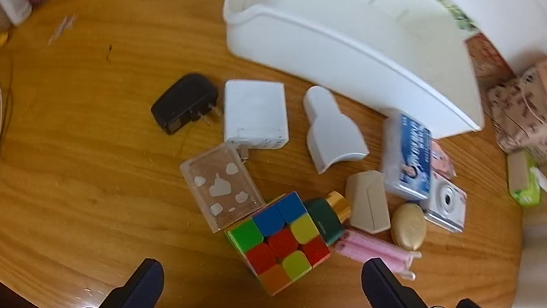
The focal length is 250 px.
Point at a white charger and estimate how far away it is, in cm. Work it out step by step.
Pixel: (256, 114)
Edges: (223, 115), (287, 115)
Apparent span = 287 - 223 = 64 px
Real span ≈ 5.4 cm
Depth = focal length · real span / apparent span = 250 · 5.4 / 64 = 21.1 cm
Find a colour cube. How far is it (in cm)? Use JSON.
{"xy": [280, 240], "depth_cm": 16.7}
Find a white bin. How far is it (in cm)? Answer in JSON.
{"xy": [345, 21], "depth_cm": 28.3}
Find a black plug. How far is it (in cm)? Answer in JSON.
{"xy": [185, 108], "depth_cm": 19.6}
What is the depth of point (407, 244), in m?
0.23
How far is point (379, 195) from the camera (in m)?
0.22
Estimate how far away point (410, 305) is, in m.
0.07
